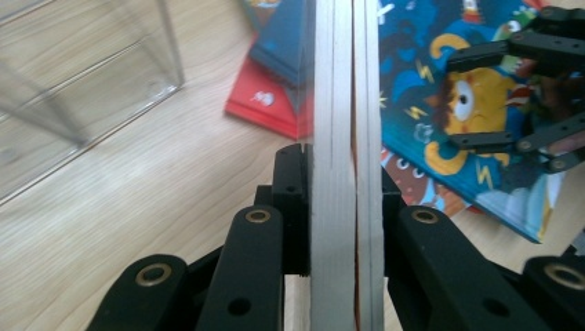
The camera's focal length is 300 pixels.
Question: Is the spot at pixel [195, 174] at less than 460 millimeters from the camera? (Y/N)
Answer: Y

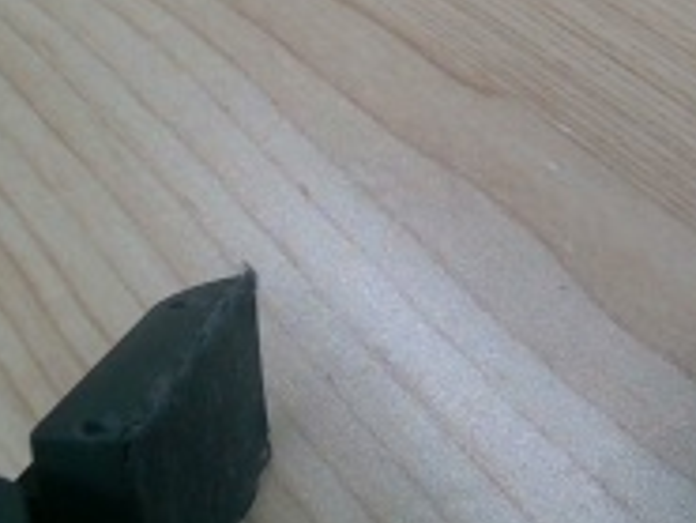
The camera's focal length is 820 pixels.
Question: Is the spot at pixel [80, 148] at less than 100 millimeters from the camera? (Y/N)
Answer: N

